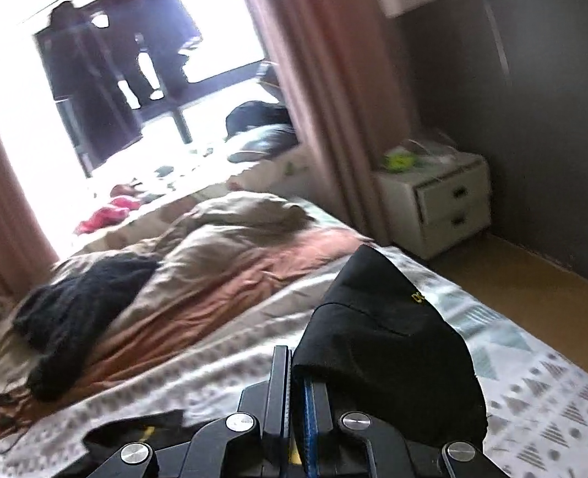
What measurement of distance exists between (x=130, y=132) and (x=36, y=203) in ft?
2.14

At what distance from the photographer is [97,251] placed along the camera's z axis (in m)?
1.42

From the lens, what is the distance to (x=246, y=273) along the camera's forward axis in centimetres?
91.4

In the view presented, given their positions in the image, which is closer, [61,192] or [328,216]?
[328,216]

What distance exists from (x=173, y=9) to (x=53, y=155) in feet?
4.26

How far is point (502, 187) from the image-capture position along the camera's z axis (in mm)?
1286

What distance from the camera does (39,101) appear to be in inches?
70.19

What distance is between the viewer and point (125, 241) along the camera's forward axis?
144.9 cm

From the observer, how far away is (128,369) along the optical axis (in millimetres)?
734

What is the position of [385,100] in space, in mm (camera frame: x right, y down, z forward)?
(424, -653, 1457)

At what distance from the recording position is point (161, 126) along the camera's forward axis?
7.146 ft

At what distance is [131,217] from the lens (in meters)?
1.50

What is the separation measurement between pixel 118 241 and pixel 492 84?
5.783 feet

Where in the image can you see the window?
[112, 72]

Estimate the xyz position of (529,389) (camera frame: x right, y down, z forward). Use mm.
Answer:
(345, 209, 369)

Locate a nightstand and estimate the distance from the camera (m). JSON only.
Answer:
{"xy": [440, 200], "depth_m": 1.260}

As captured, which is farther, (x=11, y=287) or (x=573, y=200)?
(x=11, y=287)

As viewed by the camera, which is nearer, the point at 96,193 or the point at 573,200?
the point at 573,200

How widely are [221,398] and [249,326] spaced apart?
18.7 cm
